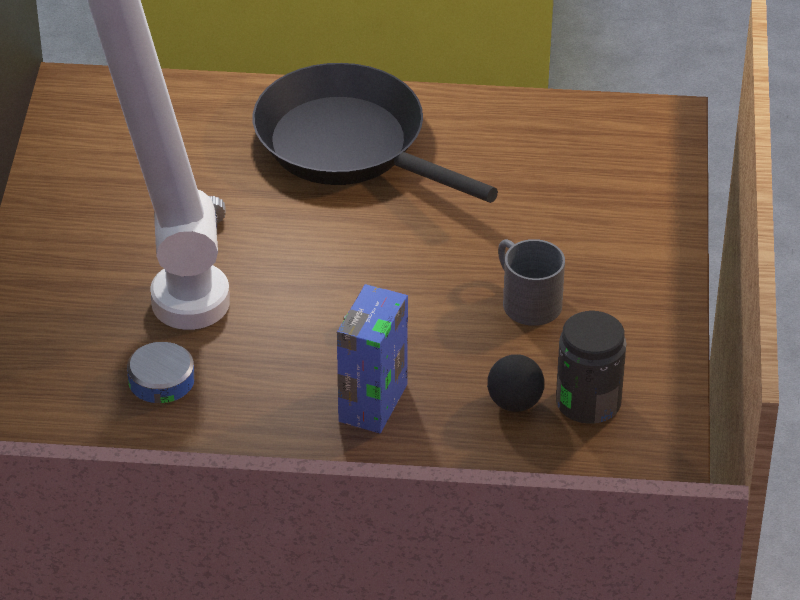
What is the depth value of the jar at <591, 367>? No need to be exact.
3.3 m
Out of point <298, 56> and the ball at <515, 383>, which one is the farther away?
point <298, 56>
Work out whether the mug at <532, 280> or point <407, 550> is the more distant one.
the mug at <532, 280>
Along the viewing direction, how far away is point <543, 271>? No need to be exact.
3.6 m
